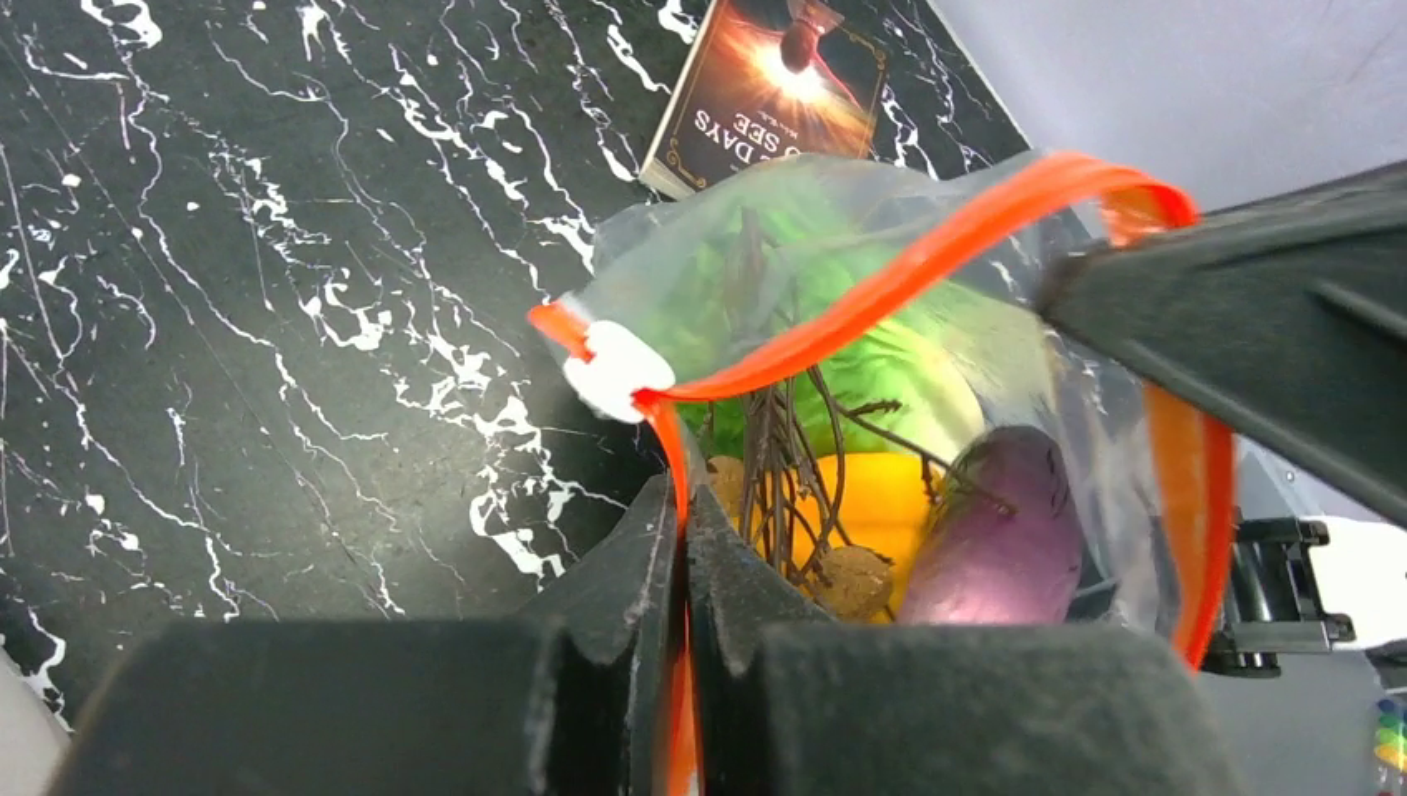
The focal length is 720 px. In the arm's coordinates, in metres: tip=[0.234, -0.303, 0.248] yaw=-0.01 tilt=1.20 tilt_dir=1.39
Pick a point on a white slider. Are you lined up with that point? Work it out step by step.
White slider: pixel (1361, 563)
Spot straight below the gripper: (505, 566)
Gap right in the picture ≈ 0.382 m
Gap up in the picture ≈ 0.002 m
Picture right, in the arm's axes = (cos(yaw), sin(yaw)) = (cos(-0.01), sin(-0.01)) = (1.000, -0.010)
Picture up, in the arm's axes = (-sin(yaw), cos(yaw)) = (0.010, 1.000)
Move = gap right · picture right + gap up · picture up = 0.382 · (1.000, -0.010) + 0.002 · (0.010, 1.000) = (0.382, -0.002) m
New position = tip + move = (0.234, -0.303) + (0.382, -0.002) = (0.616, -0.305) m
Length of the move = √(0.382² + (-0.002)²) = 0.382 m
Lined up (within 0.02 m)? 0.382 ≥ 0.02, so no
